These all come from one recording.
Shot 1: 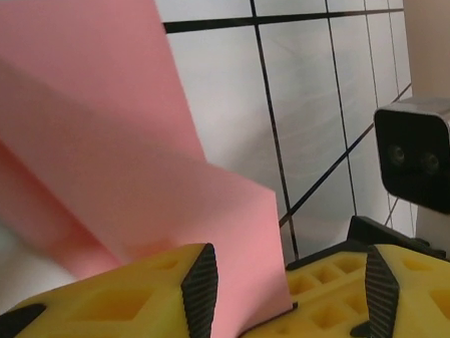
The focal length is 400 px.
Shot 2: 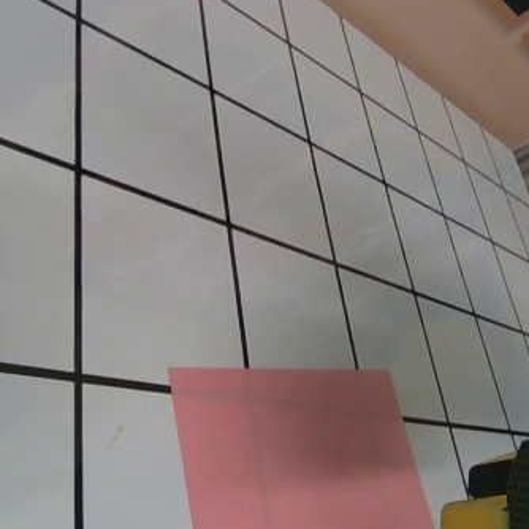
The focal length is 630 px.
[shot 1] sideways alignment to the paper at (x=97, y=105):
2 inches to the left
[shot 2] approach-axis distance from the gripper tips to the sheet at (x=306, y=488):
6 inches
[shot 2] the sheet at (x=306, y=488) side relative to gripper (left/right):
right
